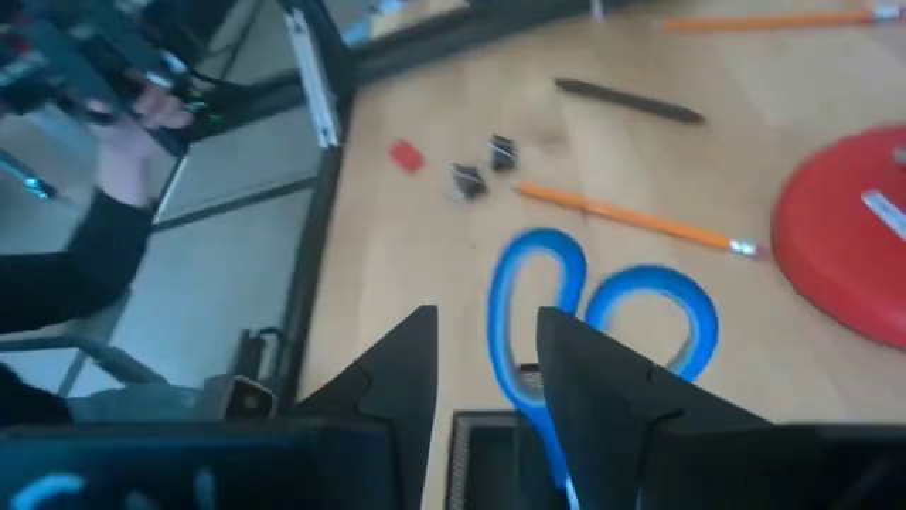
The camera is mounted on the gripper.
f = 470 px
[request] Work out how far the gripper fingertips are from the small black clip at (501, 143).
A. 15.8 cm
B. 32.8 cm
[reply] B
